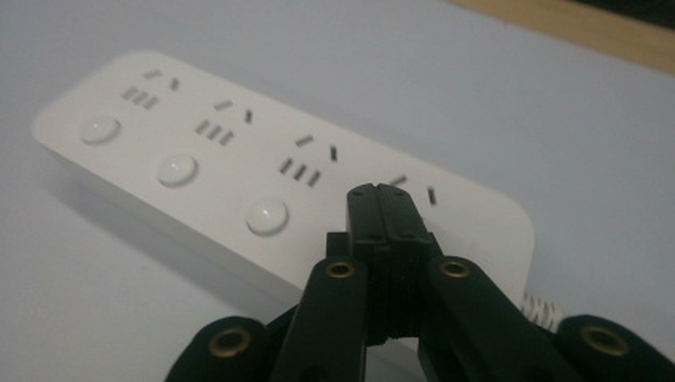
Query: Any idea how wide the round button at (268,212) is in cm? Answer in JSON.
Result: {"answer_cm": 1.4}
Query: How far is the round button at (268,212) from where the picture was taken in cm? Answer in JSON.
Result: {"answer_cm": 12.3}
Query: Q: distance between the round button at (268,212) and the power strip at (231,167) in cm? Answer in JSON.
Result: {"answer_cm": 2.6}
